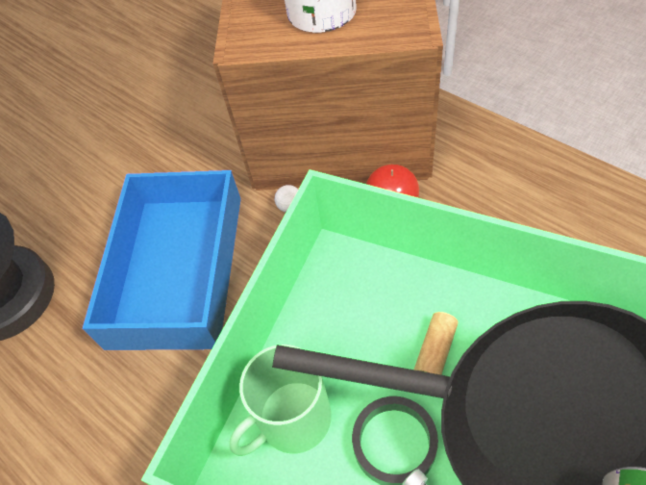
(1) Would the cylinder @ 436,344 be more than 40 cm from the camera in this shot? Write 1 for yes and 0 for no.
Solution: 1
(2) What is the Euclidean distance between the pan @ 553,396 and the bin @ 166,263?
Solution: 52.8 cm
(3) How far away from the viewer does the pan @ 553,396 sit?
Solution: 59.1 cm
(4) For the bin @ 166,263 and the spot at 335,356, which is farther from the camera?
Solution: the bin @ 166,263
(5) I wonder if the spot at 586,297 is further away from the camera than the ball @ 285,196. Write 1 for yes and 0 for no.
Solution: 0
